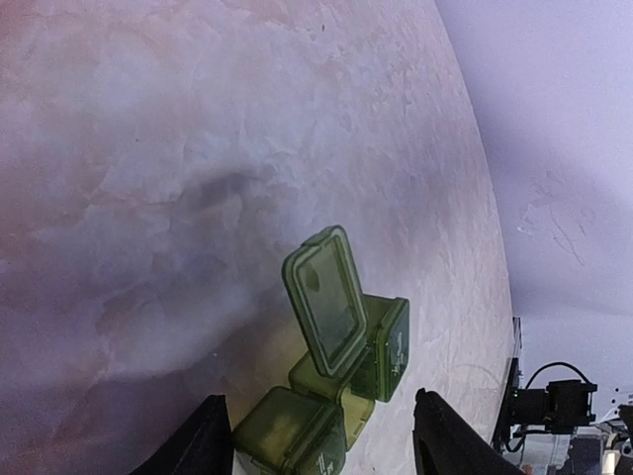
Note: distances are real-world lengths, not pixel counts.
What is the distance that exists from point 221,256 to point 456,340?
0.244 metres

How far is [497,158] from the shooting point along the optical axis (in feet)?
1.852

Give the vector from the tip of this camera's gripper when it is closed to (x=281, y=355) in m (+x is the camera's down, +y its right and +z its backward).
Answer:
(-0.008, -0.014, -0.027)

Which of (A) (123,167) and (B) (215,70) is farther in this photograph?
(B) (215,70)

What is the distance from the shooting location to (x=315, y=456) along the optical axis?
0.087 meters

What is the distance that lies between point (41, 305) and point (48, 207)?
0.023 meters

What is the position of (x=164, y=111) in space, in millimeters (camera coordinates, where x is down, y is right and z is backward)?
(-39, -47, -95)

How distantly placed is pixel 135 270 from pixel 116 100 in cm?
4.8

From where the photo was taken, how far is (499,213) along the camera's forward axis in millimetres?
598

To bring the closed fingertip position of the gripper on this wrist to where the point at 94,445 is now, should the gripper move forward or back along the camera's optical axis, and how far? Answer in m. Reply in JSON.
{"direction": "back", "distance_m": 0.029}

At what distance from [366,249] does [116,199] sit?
0.123m

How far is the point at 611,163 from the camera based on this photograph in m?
0.444

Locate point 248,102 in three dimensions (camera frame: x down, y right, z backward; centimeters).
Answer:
(-5.1, -2.6, -12.3)

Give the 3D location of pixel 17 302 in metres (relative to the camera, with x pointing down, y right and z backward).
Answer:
(0.015, -0.068, -0.058)

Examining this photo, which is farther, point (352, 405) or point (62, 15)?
point (352, 405)

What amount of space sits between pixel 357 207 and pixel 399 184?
0.057 metres

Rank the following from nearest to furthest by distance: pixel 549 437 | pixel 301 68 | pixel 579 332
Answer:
1. pixel 301 68
2. pixel 579 332
3. pixel 549 437

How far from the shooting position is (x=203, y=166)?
10.5 cm

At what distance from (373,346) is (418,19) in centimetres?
37.9

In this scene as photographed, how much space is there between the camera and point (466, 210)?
350 millimetres

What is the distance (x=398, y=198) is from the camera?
21.2 cm

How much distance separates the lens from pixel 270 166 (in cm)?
12.8

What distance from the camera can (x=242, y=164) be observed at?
0.388 feet

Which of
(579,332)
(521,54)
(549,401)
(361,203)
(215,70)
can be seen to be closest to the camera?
(215,70)

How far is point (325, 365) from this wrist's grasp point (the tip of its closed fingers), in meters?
0.014

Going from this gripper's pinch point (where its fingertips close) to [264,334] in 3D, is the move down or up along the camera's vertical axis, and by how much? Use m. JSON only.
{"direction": "up", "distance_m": 0.017}

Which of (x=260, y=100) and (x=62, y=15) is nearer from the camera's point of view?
(x=62, y=15)
